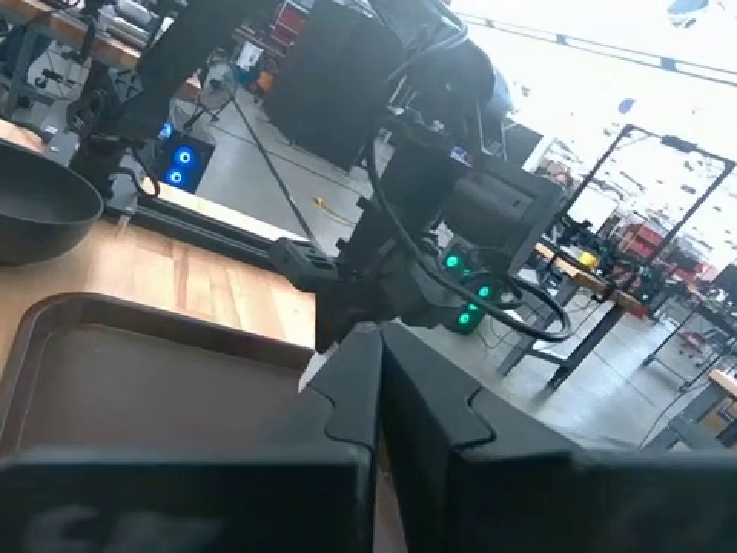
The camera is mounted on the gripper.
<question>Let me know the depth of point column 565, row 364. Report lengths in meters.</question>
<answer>~4.16 meters</answer>
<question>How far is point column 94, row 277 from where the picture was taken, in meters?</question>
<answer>~0.50 meters</answer>
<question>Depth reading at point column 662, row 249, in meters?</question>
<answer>~4.00 meters</answer>
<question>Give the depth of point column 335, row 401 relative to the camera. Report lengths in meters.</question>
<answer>~0.07 meters</answer>
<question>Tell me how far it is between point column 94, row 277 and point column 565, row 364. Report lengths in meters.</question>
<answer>~4.18 meters</answer>
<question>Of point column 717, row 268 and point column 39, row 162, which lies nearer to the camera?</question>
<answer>Point column 39, row 162</answer>
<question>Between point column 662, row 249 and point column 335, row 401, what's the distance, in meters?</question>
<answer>~4.54 meters</answer>
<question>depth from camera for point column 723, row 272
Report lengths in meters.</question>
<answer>~4.69 meters</answer>
